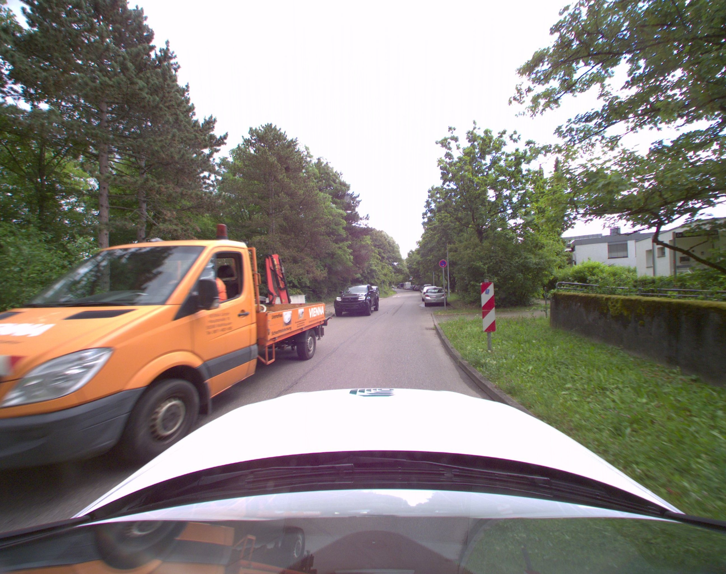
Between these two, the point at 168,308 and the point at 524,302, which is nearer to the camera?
the point at 168,308

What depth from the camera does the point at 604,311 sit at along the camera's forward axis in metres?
5.49

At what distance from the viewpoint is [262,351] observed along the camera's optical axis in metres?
4.19

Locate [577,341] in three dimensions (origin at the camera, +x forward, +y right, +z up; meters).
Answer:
(5.72, 4.42, -1.17)

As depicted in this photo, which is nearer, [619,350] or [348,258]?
[619,350]

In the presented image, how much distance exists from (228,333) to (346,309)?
12.1 metres

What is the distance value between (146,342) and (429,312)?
14.5m

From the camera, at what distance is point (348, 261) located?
26.8m

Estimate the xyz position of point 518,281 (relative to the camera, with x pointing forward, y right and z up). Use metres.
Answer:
(14.11, 7.82, 0.18)

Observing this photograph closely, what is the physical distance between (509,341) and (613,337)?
5.92 feet

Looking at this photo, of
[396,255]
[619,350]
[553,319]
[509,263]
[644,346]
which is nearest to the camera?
[644,346]

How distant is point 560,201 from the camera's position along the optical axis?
551 cm

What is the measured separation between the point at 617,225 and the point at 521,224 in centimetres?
1074

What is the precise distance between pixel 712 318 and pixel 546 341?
2424 millimetres

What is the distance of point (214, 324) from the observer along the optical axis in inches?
127

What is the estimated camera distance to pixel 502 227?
15736 mm

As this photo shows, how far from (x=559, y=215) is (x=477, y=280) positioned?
9873mm

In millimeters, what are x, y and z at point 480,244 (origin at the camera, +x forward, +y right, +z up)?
(15509, 6416, 2296)

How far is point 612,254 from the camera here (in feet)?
88.8

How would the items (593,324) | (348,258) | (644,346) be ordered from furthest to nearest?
(348,258) > (593,324) > (644,346)

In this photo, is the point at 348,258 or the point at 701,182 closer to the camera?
the point at 701,182

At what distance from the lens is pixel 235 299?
3.29m

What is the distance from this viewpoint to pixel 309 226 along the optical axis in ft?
54.1
